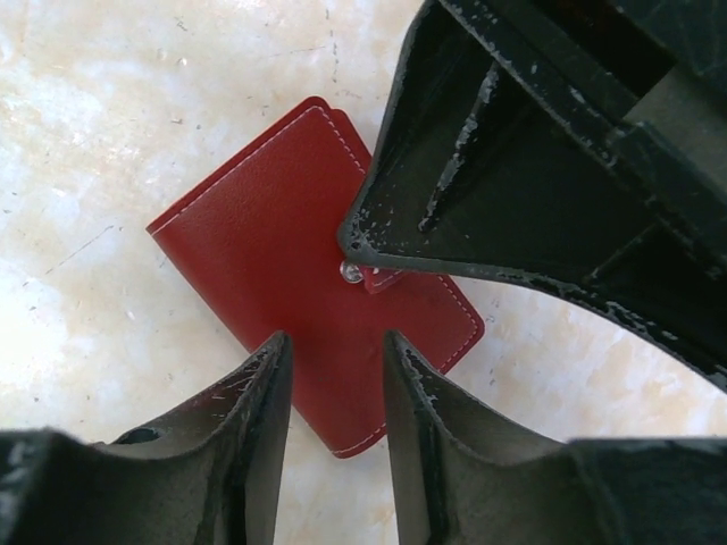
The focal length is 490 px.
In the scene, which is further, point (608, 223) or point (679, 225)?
point (608, 223)

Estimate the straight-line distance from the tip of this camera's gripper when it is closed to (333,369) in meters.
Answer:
0.020

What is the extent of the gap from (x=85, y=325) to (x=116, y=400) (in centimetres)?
2.7

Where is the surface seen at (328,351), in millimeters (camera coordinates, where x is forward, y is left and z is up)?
(163, 12, -26)

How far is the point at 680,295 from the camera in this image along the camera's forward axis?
7.7 cm

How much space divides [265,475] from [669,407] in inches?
9.99

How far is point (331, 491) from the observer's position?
0.193 meters

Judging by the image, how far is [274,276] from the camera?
0.503 feet

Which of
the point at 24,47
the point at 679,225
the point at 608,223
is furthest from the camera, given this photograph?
the point at 24,47

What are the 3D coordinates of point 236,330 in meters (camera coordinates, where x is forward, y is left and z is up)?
(0.155, 0.040, -0.019)

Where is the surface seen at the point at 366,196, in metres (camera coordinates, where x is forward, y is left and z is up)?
(0.139, -0.001, 0.021)

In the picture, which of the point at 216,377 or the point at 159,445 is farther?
the point at 216,377

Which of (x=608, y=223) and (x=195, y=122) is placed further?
(x=195, y=122)

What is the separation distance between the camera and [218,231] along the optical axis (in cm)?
14.5

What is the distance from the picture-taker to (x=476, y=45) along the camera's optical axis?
0.345 feet

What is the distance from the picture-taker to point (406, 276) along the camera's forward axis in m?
0.168

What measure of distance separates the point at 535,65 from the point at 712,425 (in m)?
0.286

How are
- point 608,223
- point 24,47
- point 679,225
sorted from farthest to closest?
point 24,47 > point 608,223 > point 679,225

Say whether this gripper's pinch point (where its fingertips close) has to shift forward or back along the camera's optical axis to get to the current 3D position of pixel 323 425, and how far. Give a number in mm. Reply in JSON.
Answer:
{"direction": "forward", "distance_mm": 19}

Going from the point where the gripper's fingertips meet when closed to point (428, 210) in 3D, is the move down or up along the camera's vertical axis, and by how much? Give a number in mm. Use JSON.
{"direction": "up", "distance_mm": 36}

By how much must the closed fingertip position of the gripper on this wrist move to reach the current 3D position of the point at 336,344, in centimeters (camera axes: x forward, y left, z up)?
(1.5, 0.1, -0.3)

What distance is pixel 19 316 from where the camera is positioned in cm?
14.8

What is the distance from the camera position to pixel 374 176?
13.4 cm

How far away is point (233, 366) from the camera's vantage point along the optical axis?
17.4 centimetres

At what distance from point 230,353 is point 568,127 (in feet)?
0.444

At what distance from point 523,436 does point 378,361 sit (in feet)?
0.306
